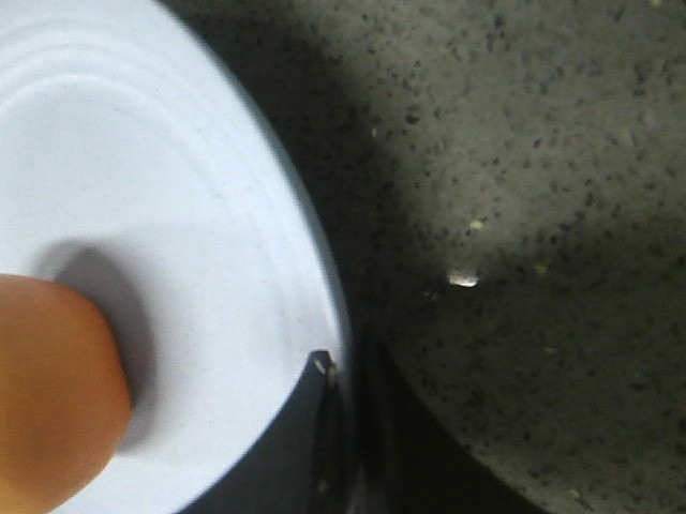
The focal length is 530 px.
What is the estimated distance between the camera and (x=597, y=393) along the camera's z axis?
0.373 ft

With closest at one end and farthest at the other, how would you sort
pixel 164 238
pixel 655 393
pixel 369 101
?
pixel 655 393, pixel 369 101, pixel 164 238

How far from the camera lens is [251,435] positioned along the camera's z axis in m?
0.150

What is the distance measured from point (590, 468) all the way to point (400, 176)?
78 mm

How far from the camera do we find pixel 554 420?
11.9cm

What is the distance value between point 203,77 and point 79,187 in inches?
2.52

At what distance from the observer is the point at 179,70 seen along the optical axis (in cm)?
14.0

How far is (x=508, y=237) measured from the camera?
0.119m

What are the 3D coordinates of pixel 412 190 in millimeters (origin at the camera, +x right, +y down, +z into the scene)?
(18, -13, 129)

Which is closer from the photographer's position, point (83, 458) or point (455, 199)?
point (455, 199)

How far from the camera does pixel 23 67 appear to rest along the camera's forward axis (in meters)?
0.168

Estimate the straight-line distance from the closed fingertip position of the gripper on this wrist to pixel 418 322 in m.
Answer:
0.026

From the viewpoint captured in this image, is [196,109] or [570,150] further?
[196,109]

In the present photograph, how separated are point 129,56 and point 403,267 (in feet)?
0.314

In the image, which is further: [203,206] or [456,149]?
[203,206]

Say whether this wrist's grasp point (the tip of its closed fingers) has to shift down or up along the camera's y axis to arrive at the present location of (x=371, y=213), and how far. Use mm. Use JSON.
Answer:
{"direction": "up", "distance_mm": 40}

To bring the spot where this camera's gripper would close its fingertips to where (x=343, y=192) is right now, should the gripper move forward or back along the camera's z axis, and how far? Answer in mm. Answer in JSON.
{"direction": "forward", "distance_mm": 21}

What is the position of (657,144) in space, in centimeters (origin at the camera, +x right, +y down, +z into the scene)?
(6.2, -2.0, 10.4)

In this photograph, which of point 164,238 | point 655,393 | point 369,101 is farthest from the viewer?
point 164,238

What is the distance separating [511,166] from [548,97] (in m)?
0.016

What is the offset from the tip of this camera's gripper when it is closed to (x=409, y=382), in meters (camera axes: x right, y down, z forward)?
(0.015, 0.003, 0.018)

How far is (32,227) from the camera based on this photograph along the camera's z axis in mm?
183

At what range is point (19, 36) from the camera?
16.2cm

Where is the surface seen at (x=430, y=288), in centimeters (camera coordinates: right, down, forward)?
(2.2, 1.1, 12.9)

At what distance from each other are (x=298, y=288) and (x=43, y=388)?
7.4 cm

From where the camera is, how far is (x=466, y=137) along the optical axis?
0.397 feet
